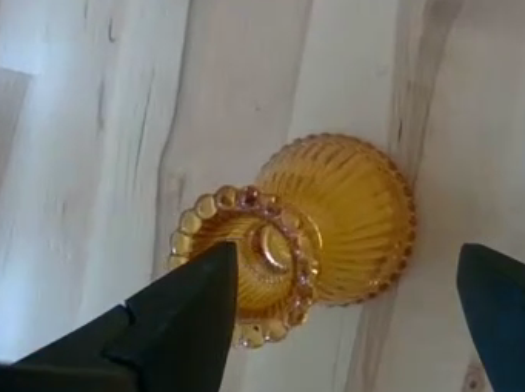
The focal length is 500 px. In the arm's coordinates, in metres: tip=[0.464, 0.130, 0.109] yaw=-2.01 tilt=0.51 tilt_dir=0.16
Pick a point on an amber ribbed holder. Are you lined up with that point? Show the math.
Amber ribbed holder: pixel (336, 263)
Where the gripper would land: (395, 242)
Error right in the picture ≈ -0.016 m
Error up in the picture ≈ -0.005 m
Picture right, in the arm's axes = (cos(yaw), sin(yaw)) = (cos(-2.01), sin(-2.01)) = (-0.425, -0.905)
Picture up, in the arm's axes = (-sin(yaw), cos(yaw)) = (0.905, -0.425)
Move = error right × picture right + error up × picture up = -0.016 × (-0.425, -0.905) + (-0.005) × (0.905, -0.425) = (0.002, 0.017) m
Goal = tip + move = (0.464, 0.130) + (0.002, 0.017) = (0.466, 0.147) m
Distance to move = √(0.002² + 0.017²) = 0.017 m
Lined up (within 0.02 m)? 0.017 < 0.02, so yes
